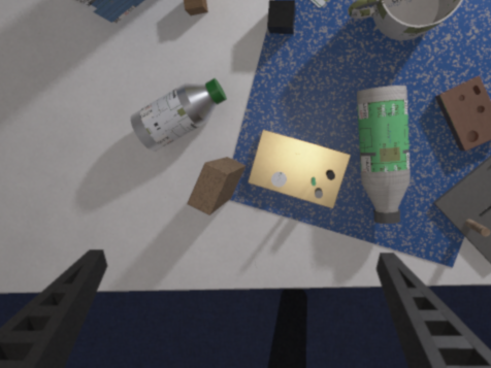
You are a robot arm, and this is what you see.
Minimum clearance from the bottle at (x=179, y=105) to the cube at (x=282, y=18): 3.4 inches
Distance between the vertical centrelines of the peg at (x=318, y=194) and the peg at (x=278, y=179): 2.1 inches
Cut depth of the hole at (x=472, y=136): 0.3 inches
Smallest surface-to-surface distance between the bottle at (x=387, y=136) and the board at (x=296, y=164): 0.5 inches
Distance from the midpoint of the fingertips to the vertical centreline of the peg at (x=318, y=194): 1.8 inches
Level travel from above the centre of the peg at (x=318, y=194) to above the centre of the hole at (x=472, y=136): 7.4 inches
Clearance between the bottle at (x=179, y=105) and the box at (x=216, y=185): 1.9 inches
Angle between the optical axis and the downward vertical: 12°
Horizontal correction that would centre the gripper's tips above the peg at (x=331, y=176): 1.8 inches
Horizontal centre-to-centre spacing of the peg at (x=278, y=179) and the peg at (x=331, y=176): 2.5 inches
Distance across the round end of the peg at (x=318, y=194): 0.4 inches
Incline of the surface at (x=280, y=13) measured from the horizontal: 0°
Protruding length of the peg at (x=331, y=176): 1.2 inches
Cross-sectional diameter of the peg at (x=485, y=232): 0.4 inches
